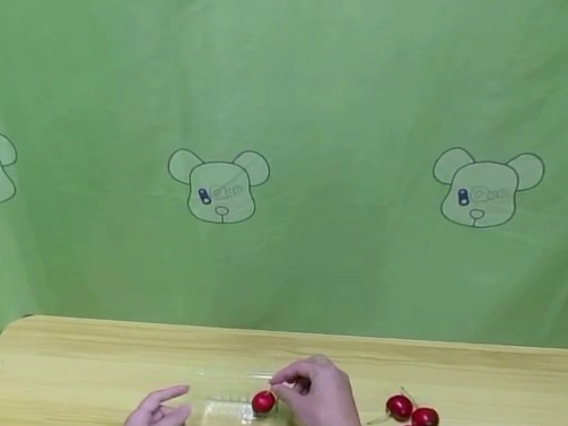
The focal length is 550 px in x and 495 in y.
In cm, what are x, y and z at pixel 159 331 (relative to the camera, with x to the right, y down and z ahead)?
(-19.3, 20.4, 82.4)

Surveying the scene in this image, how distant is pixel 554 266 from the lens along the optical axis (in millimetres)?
731

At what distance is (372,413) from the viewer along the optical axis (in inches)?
27.18

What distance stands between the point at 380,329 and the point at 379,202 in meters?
0.257

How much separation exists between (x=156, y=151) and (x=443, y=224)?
0.372 metres

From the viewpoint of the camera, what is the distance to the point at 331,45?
58.3 cm

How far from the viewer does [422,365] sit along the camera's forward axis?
0.737 metres

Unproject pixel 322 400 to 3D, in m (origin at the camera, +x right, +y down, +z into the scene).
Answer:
(0.042, 0.226, 0.581)

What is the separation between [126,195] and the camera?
700mm

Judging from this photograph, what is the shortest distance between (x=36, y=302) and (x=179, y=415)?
0.361 metres

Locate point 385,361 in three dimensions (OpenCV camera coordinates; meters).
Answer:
(0.139, 0.226, 0.740)

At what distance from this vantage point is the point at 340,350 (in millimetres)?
761

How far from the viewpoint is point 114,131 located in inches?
25.30

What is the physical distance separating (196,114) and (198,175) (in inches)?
3.45

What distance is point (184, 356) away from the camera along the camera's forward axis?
0.784 meters

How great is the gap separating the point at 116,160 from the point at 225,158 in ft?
0.446

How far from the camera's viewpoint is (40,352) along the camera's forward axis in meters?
0.772
